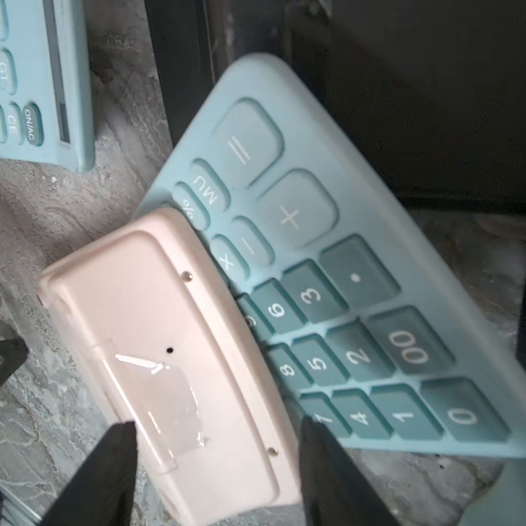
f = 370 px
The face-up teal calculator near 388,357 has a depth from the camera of 10 centimeters.
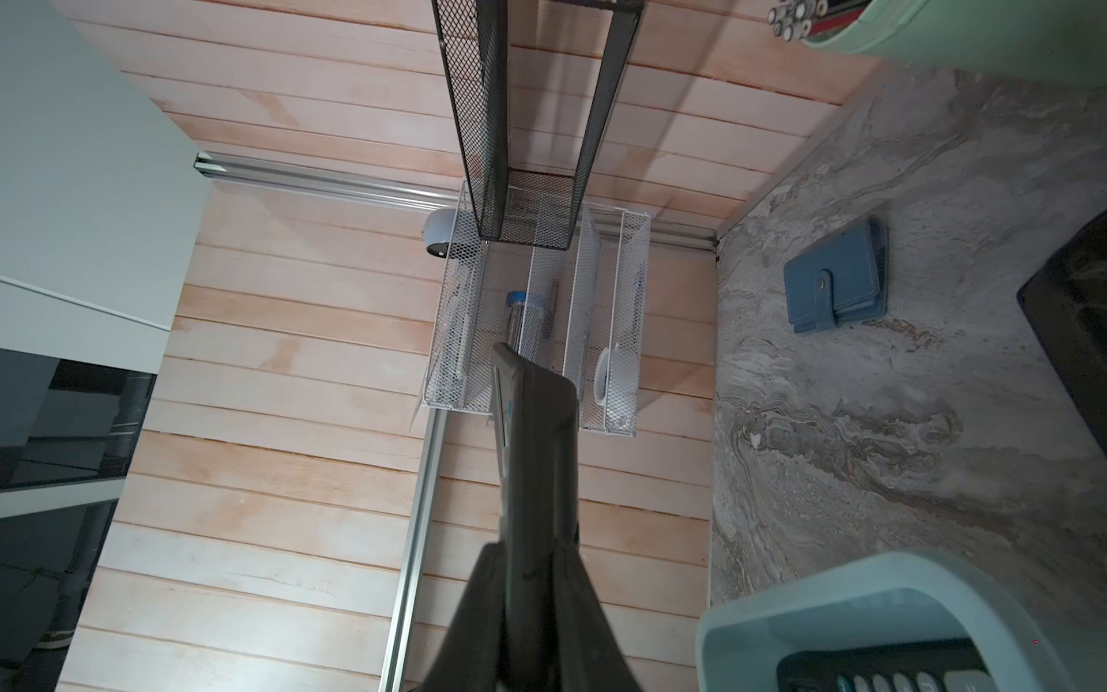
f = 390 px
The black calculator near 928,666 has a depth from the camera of 18 centimeters.
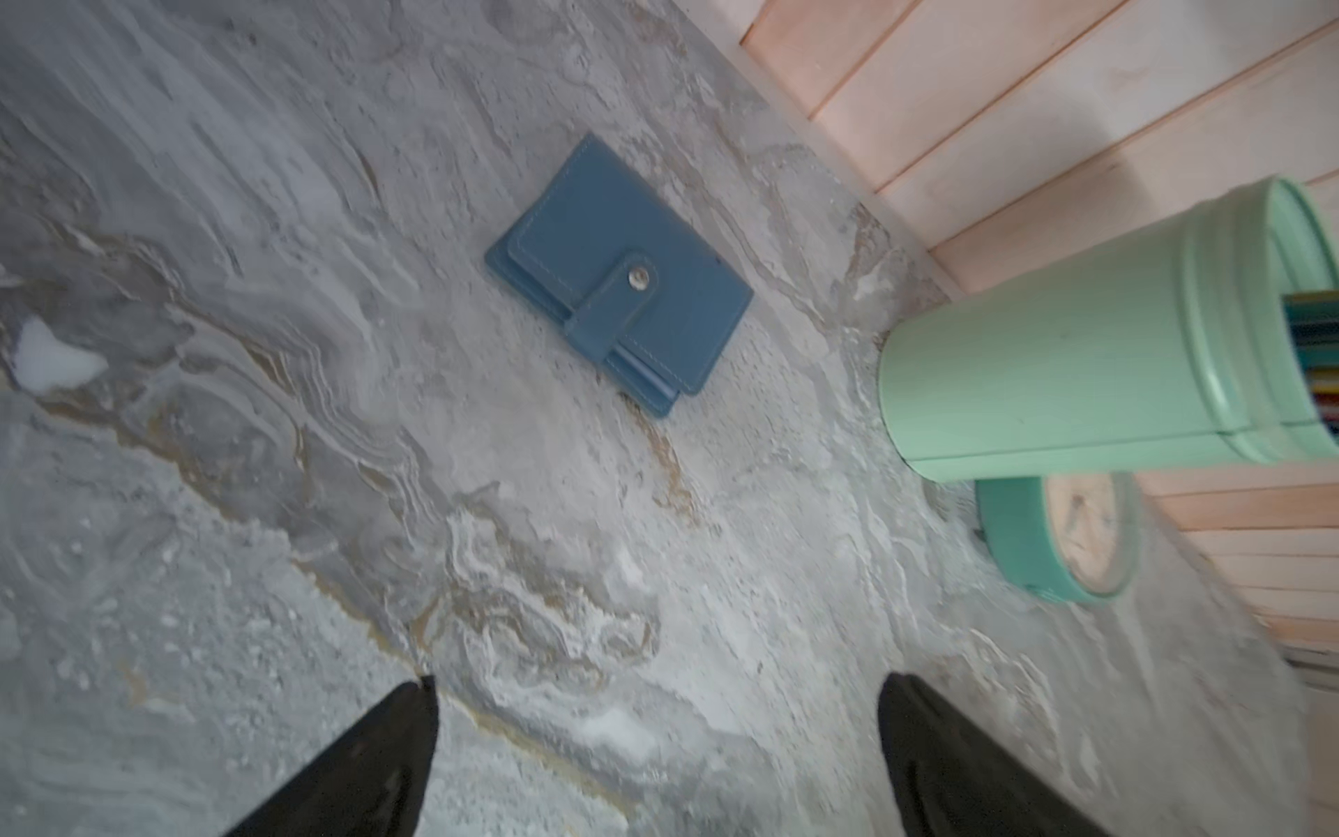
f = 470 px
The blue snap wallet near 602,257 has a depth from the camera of 21 centimeters.
